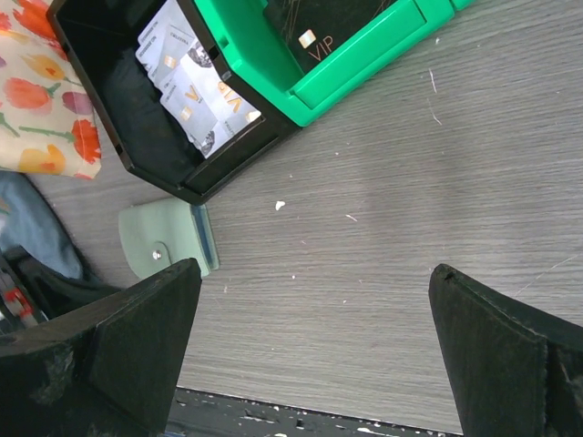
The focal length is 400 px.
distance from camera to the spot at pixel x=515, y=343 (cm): 8.0
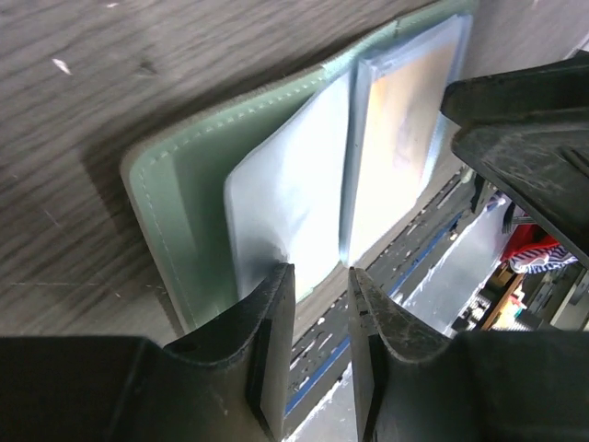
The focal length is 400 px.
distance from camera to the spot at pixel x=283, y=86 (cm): 10.2
